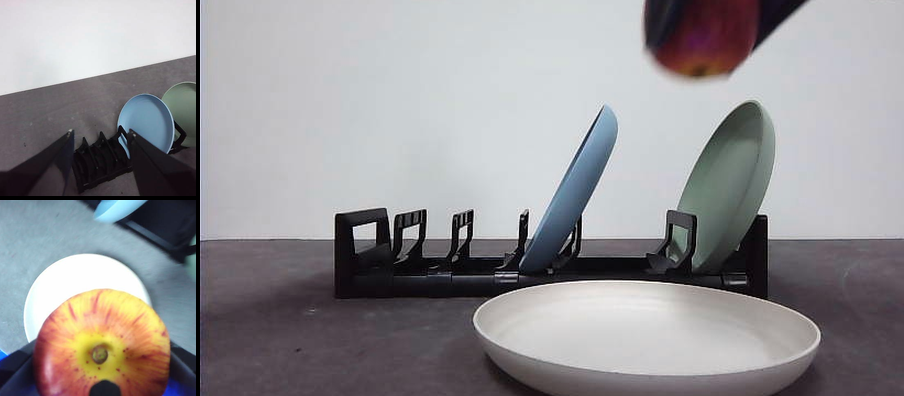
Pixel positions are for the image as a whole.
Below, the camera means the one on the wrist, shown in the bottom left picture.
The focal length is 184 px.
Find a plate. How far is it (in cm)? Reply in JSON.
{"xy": [82, 281], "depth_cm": 31.5}
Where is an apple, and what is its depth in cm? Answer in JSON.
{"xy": [102, 345], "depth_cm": 8.7}
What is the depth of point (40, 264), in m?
0.327
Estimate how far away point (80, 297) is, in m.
0.094
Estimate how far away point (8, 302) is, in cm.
32.7
